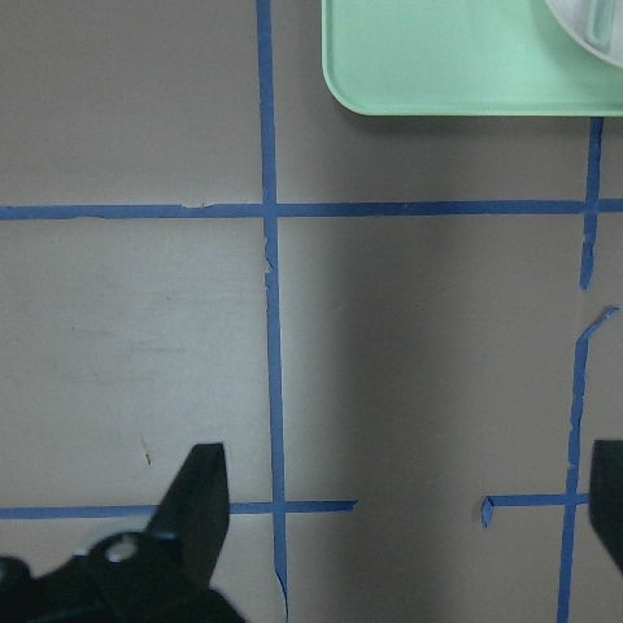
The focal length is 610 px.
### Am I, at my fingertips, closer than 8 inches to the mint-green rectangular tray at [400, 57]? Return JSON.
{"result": false}

